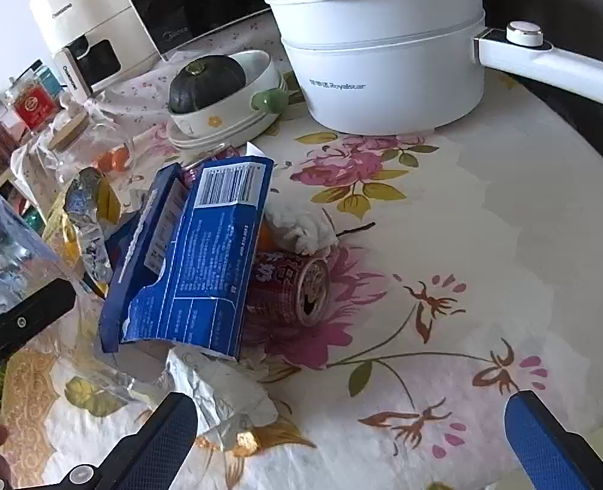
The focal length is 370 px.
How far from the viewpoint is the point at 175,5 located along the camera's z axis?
43.9 cm

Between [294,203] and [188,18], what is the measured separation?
41.2 centimetres

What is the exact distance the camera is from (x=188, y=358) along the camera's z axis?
212 mm

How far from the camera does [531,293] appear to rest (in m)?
0.220

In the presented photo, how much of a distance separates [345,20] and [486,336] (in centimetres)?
27.2

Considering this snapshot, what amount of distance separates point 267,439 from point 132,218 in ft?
0.685

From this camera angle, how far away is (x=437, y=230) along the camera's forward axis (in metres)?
0.282

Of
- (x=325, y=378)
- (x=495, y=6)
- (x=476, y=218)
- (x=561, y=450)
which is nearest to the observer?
(x=561, y=450)

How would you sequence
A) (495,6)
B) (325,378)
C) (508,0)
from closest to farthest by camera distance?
(325,378) → (508,0) → (495,6)

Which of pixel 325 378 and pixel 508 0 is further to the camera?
pixel 508 0

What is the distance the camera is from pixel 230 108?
406mm

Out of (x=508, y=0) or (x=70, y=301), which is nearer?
(x=70, y=301)

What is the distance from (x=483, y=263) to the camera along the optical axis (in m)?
0.248

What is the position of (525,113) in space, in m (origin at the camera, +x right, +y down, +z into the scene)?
(0.242, -0.157, 0.341)

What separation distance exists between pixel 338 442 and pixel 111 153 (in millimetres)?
585

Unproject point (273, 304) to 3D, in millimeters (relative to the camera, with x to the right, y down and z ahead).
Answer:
(-19, 38, 239)

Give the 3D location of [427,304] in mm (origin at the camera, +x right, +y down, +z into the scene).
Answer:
(88, 41, 245)

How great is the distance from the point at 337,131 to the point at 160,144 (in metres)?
0.310

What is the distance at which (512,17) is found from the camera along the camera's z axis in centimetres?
54.3

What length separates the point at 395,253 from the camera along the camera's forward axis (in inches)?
11.10

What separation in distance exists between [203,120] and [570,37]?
53.7cm

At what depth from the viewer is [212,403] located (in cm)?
19.5

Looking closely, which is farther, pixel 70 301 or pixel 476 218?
pixel 476 218
